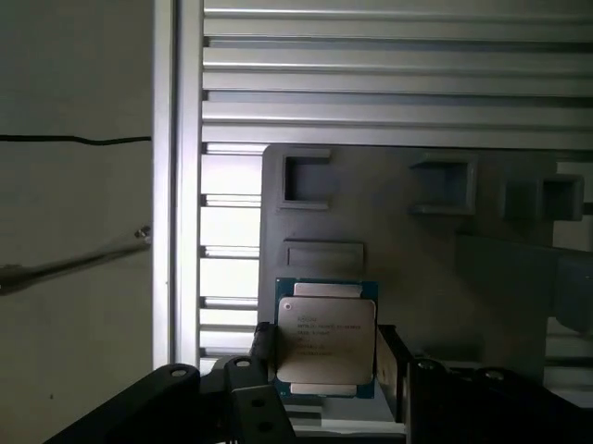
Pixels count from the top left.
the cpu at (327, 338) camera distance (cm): 15.8
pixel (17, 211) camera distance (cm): 110.8
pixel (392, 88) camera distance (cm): 27.3
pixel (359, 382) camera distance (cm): 15.8
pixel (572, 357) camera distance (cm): 28.0
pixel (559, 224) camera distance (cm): 27.5
